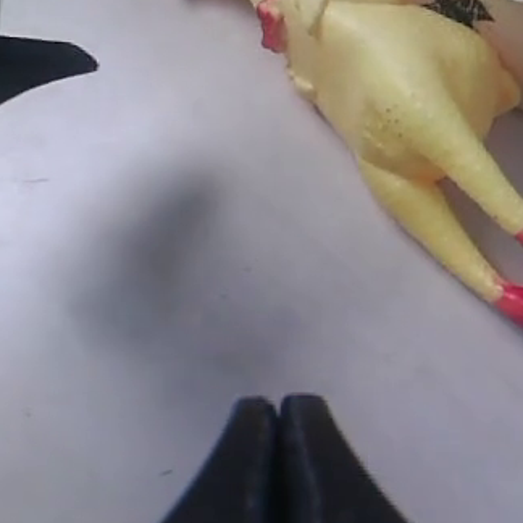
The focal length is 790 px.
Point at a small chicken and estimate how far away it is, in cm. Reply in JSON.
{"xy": [412, 86], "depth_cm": 34.3}
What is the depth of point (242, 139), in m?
0.444
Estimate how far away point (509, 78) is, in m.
0.390
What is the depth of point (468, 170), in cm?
33.1
